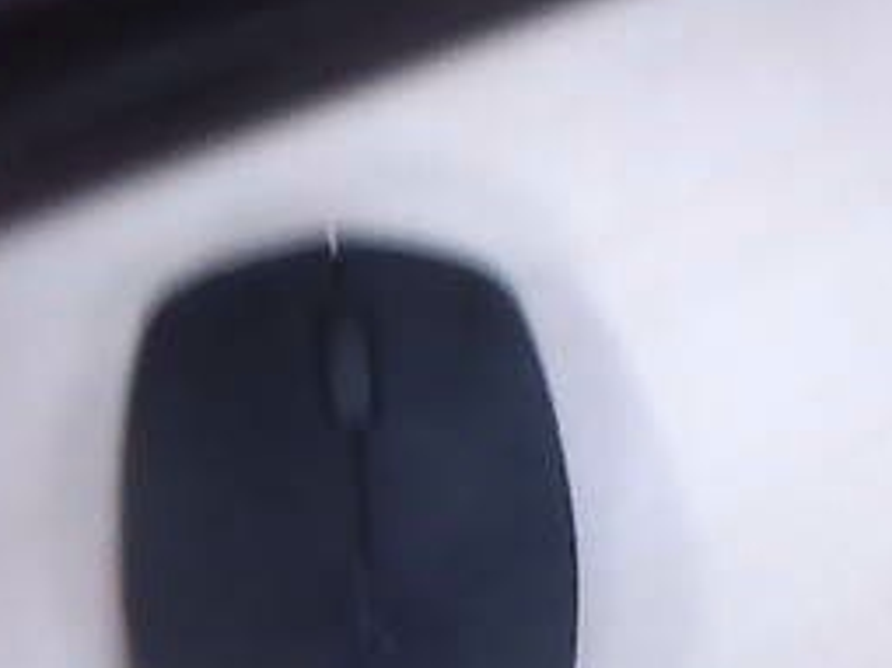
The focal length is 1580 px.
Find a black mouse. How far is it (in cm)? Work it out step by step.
Location: (351, 585)
Opposite edges: (128, 611), (575, 583)
Apparent span = sqrt((575 - 128)^2 + (611 - 583)^2) = 448 px
Real span ≈ 5.7 cm
Distance from the camera = focal length * real span / apparent span = 1580 * 5.7 / 448 = 20.1 cm
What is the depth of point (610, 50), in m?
0.275
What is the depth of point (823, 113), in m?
0.282
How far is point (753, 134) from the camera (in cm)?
27.7
